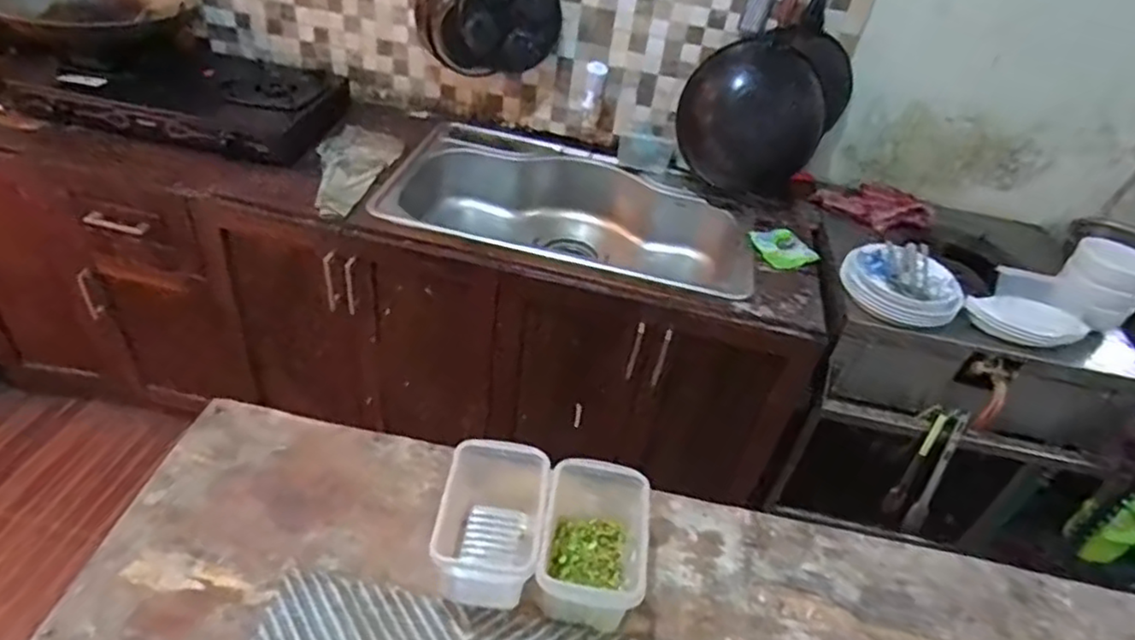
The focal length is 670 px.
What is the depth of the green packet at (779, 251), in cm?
151.1
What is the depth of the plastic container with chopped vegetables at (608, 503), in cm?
72.9
